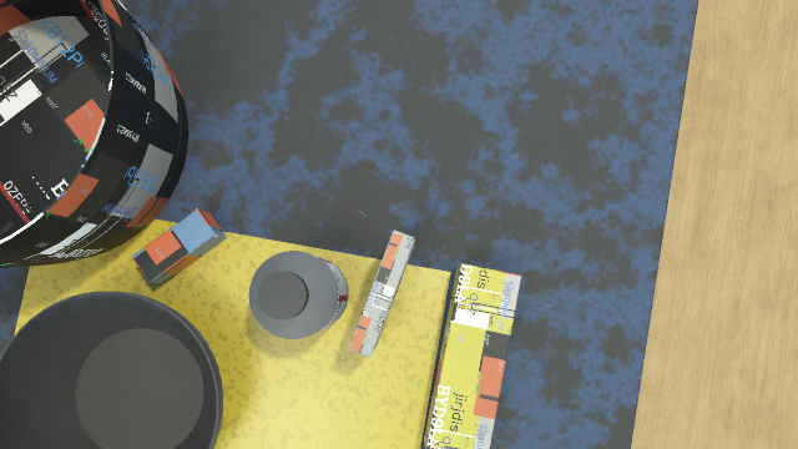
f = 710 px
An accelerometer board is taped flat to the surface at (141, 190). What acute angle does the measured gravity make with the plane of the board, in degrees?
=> 3
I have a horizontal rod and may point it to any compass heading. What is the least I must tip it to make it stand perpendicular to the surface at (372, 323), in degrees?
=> 90
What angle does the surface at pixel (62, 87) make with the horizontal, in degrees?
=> 0
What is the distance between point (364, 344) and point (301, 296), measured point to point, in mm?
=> 58
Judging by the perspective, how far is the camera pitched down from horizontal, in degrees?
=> 85
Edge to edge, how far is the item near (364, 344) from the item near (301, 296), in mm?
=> 19
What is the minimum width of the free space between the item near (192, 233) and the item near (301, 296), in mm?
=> 53
